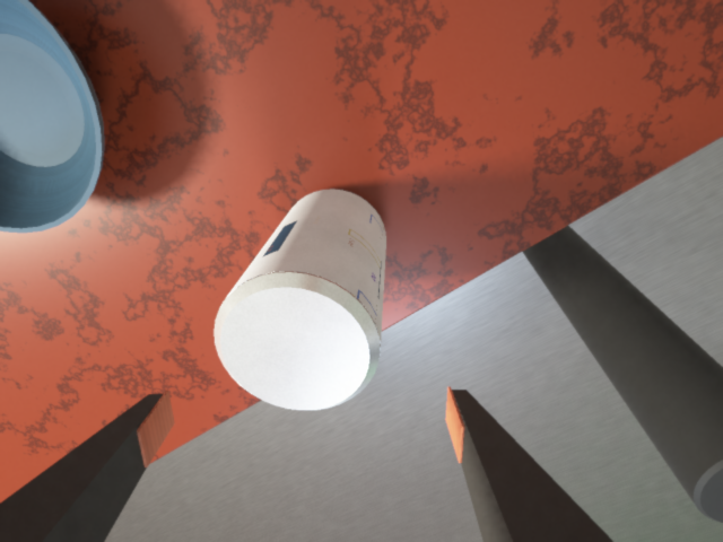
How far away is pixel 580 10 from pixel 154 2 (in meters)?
0.218

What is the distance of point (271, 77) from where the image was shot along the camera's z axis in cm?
23.1

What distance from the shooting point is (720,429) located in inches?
12.62

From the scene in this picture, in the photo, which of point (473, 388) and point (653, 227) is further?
point (473, 388)

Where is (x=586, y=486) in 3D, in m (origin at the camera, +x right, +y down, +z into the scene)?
(0.725, 0.692, 1.341)

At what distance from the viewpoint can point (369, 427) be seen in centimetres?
129.9

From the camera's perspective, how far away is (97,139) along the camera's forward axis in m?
0.216

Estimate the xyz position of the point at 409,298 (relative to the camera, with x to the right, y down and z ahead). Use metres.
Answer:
(0.033, 0.019, 0.286)

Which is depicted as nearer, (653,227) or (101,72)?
(101,72)

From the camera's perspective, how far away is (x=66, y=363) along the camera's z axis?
0.335 m

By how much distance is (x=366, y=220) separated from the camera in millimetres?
226

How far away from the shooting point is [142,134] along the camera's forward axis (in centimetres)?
25.0

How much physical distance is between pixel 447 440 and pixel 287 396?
1.262 metres

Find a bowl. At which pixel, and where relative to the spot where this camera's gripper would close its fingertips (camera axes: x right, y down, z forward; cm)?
(44, 123), offset (-17.5, -12.2, 14.0)

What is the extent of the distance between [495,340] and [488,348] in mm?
31

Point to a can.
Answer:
(310, 306)

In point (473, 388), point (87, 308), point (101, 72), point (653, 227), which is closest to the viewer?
point (101, 72)

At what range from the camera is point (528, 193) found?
248 mm

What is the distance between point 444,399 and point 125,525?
1.373 metres
